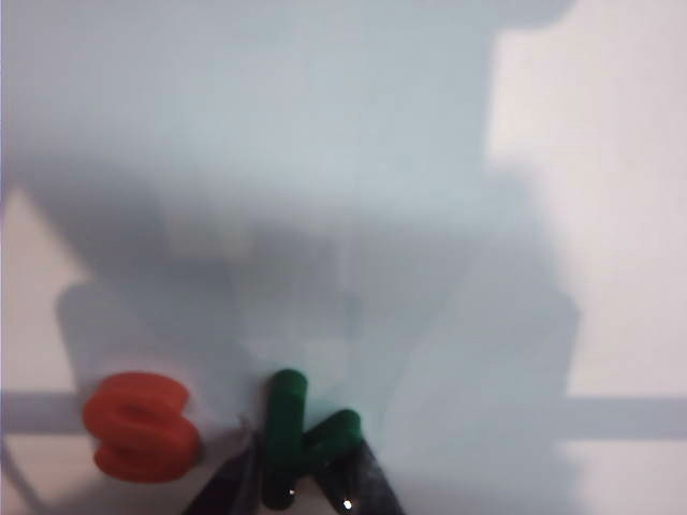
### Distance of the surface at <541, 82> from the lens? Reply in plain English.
69 mm.

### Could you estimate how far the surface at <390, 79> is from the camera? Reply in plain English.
It's roughly 69 mm from the lens.

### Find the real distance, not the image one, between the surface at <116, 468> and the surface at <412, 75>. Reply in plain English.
roughly 89 mm

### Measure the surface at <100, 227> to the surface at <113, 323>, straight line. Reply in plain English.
I'd say 18 mm.

